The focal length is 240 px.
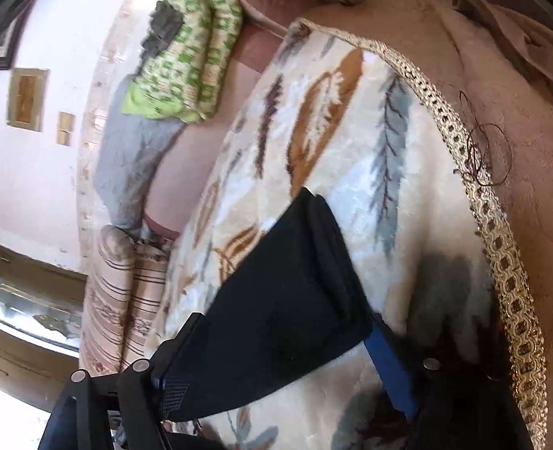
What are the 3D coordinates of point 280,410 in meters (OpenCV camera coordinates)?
(0.002, 0.140, 0.144)

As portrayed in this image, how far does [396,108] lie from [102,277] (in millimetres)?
879

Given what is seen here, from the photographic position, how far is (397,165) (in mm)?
121

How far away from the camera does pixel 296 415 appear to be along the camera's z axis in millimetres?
130

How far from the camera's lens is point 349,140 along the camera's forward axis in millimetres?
173

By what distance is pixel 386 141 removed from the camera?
0.134m

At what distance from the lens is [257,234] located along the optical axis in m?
0.253

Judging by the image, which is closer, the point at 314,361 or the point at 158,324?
the point at 314,361

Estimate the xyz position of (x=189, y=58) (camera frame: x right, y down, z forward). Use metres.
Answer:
(-0.194, -0.377, 0.421)

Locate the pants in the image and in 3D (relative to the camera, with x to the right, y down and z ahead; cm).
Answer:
(290, 295), at (1.0, 4.8, 16.0)

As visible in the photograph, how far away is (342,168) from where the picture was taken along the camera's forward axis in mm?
171

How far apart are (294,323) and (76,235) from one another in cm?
163.8

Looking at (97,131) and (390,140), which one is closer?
(390,140)

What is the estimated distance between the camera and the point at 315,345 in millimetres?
129

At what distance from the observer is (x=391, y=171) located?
12.5 centimetres

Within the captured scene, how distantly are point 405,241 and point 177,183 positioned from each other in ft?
2.451

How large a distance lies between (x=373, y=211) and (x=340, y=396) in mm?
108

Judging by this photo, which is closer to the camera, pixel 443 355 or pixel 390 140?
pixel 443 355
